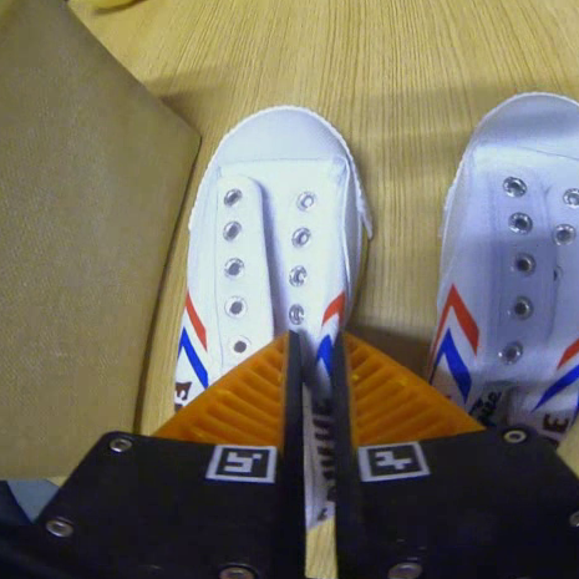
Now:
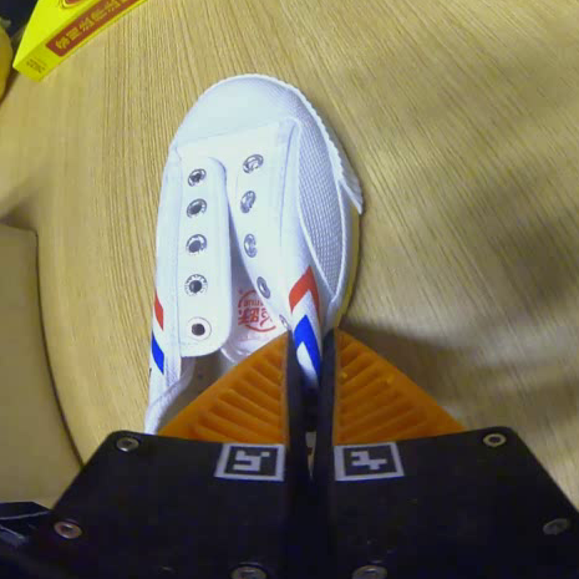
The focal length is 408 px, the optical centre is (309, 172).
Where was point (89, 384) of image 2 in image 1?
hidden
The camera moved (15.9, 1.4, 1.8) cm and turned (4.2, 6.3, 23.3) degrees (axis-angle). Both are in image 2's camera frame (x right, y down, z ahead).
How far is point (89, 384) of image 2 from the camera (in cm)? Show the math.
Match in image 1: hidden, so can't triangulate
Estimated depth ≈ 18.6 cm
